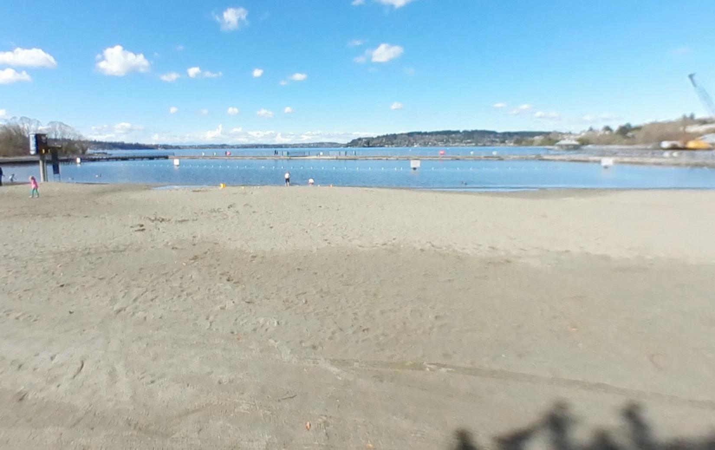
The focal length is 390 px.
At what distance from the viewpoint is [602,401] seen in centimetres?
330

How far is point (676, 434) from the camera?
9.49 ft

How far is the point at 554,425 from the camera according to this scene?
3.02 m

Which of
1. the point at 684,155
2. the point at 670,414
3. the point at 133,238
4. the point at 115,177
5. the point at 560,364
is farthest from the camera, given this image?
the point at 684,155

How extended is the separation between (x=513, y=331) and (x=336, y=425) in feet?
8.52

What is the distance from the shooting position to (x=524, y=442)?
285 centimetres

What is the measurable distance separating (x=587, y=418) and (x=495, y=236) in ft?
23.9

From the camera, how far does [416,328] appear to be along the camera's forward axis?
4758 mm

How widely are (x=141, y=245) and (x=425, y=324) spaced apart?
23.6 ft

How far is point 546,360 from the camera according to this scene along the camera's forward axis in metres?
3.96

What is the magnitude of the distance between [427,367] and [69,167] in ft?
262

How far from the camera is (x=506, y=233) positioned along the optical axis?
10.5 meters

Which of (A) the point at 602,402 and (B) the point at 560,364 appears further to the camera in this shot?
(B) the point at 560,364

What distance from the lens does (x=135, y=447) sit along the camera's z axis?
2791 millimetres

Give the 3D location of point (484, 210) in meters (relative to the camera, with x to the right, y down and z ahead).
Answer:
(4.78, -0.55, 14.81)

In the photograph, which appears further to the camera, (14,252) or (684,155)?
(684,155)

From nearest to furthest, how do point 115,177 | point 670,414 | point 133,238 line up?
1. point 670,414
2. point 133,238
3. point 115,177

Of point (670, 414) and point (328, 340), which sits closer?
point (670, 414)

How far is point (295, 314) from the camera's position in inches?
204

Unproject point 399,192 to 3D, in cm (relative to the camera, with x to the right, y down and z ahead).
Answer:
(237, -181, 2208)

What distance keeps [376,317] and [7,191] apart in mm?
27881

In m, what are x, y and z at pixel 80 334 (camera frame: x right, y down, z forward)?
(-3.21, 1.26, 4.55)

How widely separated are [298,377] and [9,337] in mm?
3480
